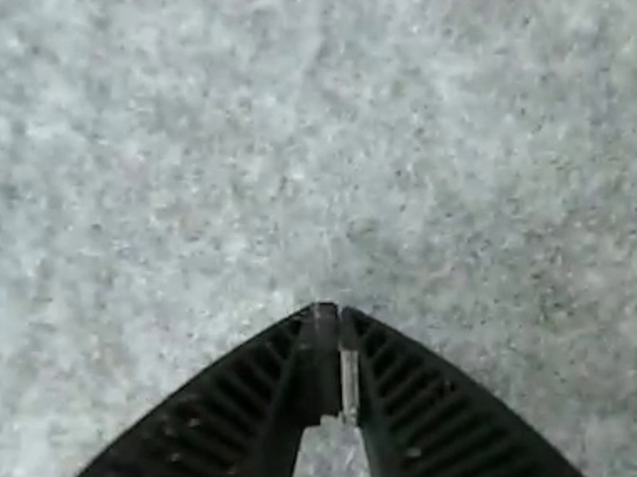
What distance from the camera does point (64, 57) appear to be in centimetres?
11.8

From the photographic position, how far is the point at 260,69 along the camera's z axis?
0.381ft

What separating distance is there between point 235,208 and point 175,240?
0.011 m

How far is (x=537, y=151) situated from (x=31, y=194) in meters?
0.080

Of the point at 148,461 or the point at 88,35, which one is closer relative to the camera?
the point at 148,461

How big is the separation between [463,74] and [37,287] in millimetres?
76

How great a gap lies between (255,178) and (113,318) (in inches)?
1.30

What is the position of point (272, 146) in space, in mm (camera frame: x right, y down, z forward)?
(-7, -14, 119)

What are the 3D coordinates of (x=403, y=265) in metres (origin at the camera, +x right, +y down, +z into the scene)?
(0.014, 0.004, 0.122)

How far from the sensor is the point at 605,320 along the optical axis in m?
0.122

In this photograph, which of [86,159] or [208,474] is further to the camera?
[86,159]

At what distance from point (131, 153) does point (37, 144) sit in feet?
0.048

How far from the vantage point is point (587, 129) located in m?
0.115

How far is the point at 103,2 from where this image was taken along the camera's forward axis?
0.116 m

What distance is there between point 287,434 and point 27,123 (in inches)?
2.45

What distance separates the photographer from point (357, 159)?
0.388ft

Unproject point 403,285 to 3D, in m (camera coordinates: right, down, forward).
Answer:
(0.014, 0.008, 0.123)

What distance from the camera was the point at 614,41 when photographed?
0.365ft

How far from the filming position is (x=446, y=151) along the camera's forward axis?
4.61 inches

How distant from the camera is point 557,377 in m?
0.125

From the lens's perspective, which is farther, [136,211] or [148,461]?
[136,211]
